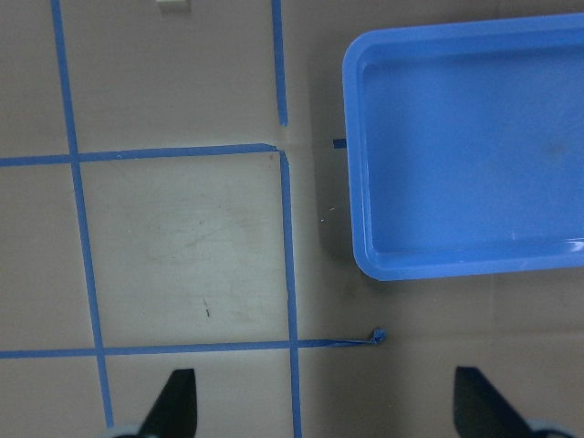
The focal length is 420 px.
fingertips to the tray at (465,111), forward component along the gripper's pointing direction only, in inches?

12.9 in.

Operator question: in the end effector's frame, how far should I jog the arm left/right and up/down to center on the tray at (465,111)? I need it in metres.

Right 0.175 m, up 0.142 m.

